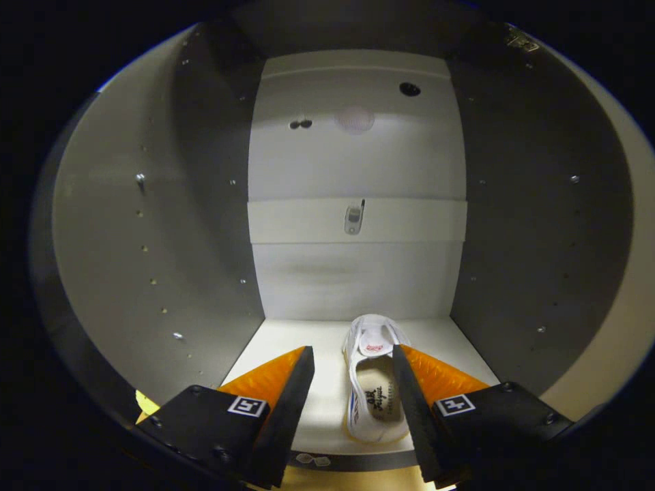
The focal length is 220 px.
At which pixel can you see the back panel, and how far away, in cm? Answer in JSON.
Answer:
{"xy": [358, 163], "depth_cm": 30.3}

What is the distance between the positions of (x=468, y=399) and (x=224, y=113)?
38.3 centimetres

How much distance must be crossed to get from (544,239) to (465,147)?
21.6cm

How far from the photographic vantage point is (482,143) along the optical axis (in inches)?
8.65

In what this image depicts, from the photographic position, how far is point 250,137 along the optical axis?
31.2 cm

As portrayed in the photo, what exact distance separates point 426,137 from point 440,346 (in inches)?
14.55

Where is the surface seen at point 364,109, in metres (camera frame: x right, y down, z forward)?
(0.048, -0.242, 0.281)

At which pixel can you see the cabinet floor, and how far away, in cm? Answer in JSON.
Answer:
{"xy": [297, 341], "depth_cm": 31.6}

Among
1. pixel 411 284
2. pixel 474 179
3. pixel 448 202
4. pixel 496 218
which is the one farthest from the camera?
pixel 411 284

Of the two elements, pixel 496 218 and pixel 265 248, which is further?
pixel 265 248

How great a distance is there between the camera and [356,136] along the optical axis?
29.4cm

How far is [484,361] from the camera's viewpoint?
21.4 centimetres

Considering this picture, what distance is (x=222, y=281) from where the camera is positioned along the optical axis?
0.866 ft

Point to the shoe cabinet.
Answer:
(153, 224)

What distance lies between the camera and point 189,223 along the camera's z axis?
7.97 inches

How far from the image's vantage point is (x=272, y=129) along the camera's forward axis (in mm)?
305

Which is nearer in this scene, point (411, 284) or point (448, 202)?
point (448, 202)

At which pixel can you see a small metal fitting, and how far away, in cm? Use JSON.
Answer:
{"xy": [353, 218], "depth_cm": 32.2}

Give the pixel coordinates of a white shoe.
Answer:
(372,392)

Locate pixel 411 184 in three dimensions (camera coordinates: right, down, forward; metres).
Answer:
(0.121, -0.105, 0.300)

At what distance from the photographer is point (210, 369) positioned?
0.635ft

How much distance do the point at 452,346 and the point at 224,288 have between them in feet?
1.124
